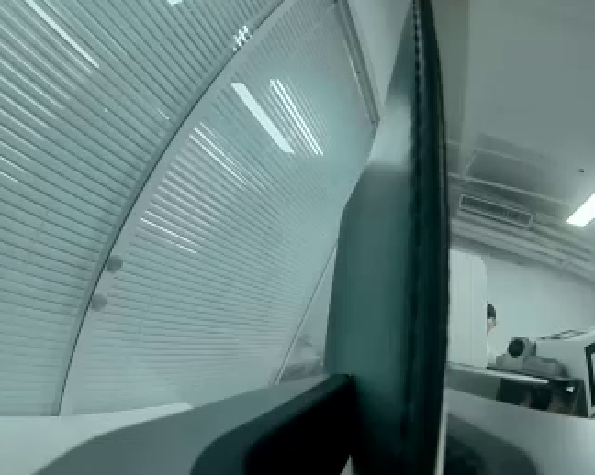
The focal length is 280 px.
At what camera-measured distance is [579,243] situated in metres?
2.558

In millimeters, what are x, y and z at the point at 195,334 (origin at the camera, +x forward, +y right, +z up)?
(1002, -387, -356)

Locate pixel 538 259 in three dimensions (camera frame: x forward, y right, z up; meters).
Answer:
(2.950, 3.337, -0.300)

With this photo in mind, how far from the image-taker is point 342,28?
111.7cm

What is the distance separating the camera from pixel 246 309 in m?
1.223

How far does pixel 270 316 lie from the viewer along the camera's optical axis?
140.2cm

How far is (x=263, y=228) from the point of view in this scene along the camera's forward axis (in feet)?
3.788

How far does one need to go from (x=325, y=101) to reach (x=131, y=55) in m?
0.878

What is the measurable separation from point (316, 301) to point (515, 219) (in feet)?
9.315

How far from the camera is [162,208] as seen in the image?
29.97 inches

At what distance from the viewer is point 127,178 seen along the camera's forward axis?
2.142 feet

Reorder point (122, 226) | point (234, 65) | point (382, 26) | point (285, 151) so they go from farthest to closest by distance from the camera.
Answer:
point (382, 26), point (285, 151), point (234, 65), point (122, 226)

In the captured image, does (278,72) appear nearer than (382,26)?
Yes

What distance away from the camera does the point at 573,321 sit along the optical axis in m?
2.668

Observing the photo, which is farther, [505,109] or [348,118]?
[505,109]

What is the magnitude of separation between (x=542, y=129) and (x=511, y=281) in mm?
2259

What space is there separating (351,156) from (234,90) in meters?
0.935

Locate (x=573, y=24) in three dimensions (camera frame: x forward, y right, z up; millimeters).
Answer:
(1030, 1791, 1534)

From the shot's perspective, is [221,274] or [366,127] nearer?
[221,274]

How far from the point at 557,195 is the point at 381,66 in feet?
10.017

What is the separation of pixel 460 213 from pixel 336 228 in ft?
7.894

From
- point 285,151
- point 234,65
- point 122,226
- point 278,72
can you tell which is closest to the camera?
point 122,226

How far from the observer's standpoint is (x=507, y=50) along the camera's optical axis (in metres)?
1.542
